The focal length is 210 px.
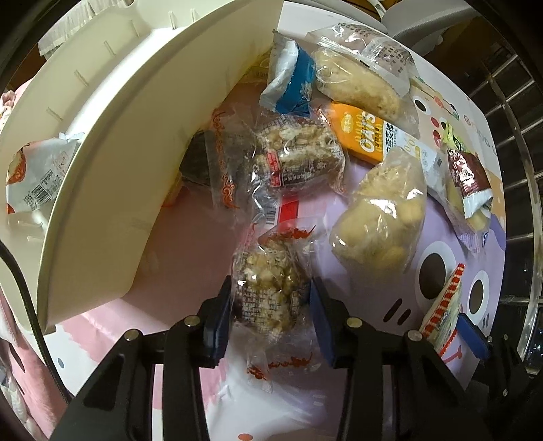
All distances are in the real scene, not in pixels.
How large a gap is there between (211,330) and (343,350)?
0.050 metres

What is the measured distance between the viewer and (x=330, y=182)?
125 mm

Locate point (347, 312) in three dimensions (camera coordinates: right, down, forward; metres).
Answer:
(0.034, 0.036, 0.083)

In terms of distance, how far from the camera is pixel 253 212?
4.84 inches

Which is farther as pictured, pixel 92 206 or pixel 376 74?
pixel 376 74

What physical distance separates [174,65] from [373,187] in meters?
0.117

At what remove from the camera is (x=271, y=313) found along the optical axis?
3.74 inches

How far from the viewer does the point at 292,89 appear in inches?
4.44

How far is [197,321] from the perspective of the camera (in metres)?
0.076

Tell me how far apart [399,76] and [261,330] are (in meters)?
0.220

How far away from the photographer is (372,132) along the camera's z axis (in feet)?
0.411

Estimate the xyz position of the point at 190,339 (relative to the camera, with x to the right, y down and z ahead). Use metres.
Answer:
(-0.030, 0.041, 0.068)

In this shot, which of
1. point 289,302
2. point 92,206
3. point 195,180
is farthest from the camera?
point 195,180

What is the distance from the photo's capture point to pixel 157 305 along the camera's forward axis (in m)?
0.118

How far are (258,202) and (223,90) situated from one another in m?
0.090

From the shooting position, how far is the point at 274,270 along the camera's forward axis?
95 millimetres

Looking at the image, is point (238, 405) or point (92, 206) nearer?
point (92, 206)
